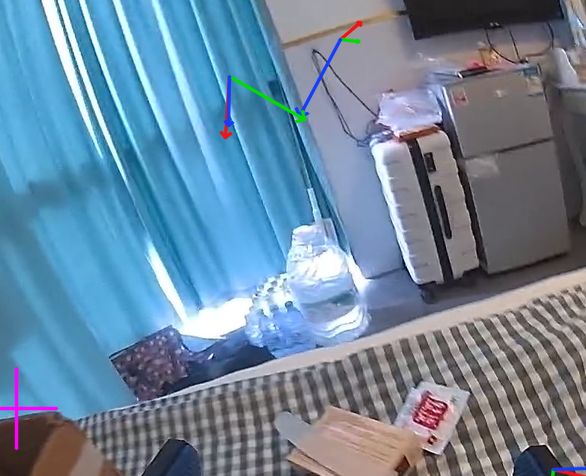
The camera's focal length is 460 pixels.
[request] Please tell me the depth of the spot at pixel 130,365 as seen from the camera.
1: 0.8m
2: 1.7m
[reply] 2
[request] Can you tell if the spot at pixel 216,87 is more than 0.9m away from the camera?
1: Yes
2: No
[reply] 1
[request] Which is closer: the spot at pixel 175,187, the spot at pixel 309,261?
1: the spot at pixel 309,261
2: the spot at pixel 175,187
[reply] 1
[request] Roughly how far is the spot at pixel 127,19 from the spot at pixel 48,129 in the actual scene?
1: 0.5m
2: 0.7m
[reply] 2
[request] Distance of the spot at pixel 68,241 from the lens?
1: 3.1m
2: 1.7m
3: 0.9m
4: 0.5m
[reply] 2
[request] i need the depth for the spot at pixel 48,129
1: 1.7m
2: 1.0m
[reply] 1
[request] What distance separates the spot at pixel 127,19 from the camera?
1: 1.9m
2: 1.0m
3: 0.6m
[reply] 1
